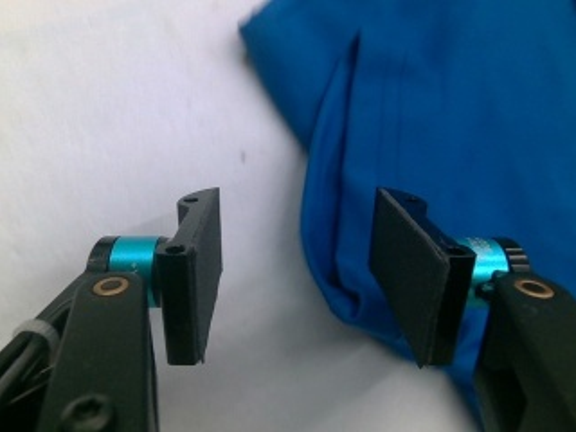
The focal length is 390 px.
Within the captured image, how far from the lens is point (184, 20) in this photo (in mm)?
162

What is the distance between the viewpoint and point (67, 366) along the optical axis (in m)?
0.05

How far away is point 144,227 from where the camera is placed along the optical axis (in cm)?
14.6

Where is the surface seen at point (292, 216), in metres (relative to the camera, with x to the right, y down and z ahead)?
(0.002, 0.000, 0.171)

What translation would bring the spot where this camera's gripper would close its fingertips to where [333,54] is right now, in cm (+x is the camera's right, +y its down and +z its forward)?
(1.8, -7.6, 6.9)

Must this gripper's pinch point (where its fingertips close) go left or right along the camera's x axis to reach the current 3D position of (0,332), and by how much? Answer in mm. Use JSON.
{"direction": "left", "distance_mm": 100}

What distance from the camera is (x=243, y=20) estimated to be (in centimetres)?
17.3

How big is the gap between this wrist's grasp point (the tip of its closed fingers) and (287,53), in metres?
0.10

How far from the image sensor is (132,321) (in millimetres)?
61

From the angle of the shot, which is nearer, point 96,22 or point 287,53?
point 96,22

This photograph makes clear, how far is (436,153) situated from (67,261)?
0.17 metres

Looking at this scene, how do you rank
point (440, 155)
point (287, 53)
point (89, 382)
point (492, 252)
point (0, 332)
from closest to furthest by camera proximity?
1. point (89, 382)
2. point (492, 252)
3. point (0, 332)
4. point (287, 53)
5. point (440, 155)

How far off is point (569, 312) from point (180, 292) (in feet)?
0.22

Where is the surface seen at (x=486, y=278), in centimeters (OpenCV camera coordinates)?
(4.0, 1.3, 8.2)

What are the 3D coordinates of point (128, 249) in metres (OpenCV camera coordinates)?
(-0.034, 0.007, 0.080)

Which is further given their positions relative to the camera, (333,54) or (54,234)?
(333,54)

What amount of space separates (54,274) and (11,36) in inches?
3.51

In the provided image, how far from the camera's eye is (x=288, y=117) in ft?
0.57

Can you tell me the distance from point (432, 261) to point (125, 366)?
0.191 ft

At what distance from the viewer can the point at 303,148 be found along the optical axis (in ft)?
0.58

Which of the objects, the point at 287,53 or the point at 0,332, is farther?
the point at 287,53

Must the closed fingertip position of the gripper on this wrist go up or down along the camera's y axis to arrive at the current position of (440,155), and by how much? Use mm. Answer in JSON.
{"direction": "up", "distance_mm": 31}

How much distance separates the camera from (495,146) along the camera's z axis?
207 millimetres

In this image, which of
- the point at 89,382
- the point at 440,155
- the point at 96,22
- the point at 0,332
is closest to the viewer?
the point at 89,382

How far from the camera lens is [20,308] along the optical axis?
128mm

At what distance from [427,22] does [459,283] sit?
0.576 ft

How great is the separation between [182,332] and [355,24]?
0.17 metres
